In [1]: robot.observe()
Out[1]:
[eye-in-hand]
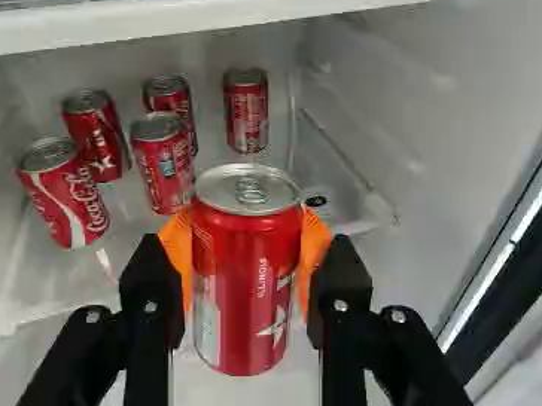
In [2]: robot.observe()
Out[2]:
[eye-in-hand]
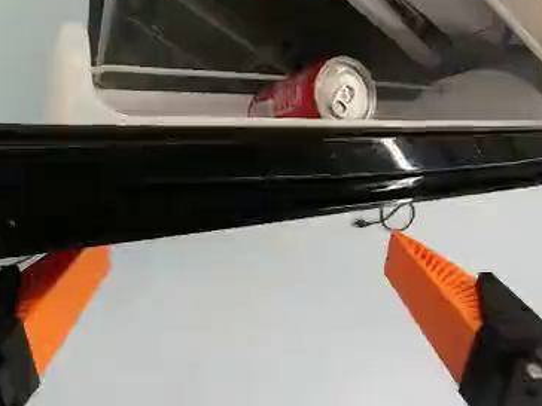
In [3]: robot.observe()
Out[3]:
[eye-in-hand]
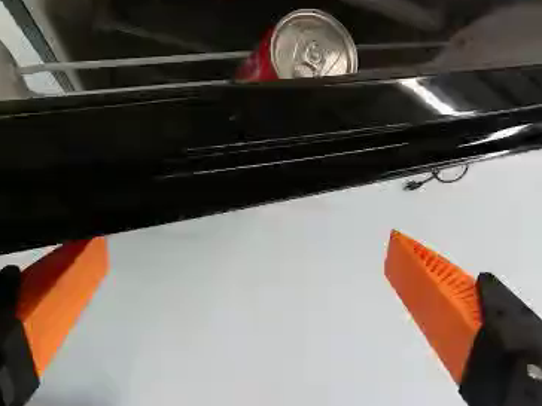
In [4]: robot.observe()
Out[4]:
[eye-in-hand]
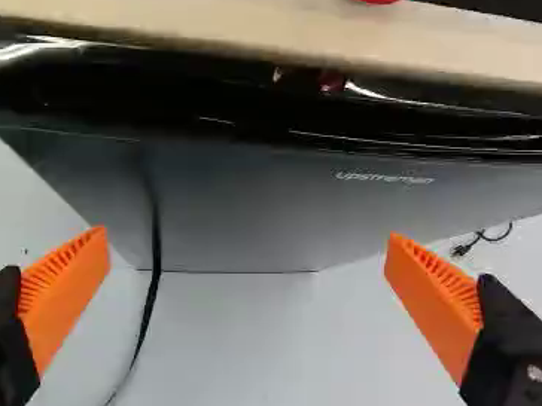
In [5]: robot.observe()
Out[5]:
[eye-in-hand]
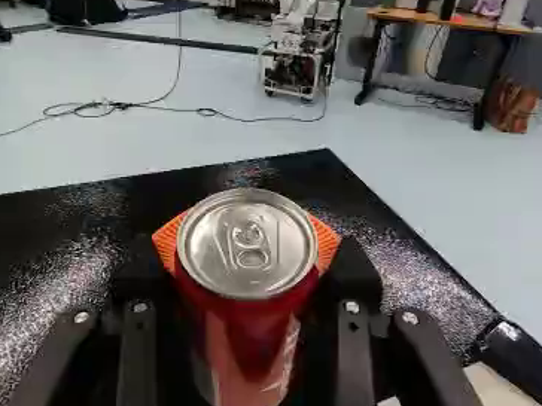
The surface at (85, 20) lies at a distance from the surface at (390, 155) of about 185 inches.
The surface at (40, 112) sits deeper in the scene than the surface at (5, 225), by 79 inches.
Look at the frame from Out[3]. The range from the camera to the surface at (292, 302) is 40 inches.
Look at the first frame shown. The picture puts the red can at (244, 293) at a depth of 7 inches.
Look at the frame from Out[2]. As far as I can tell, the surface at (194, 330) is 39 inches from the camera.
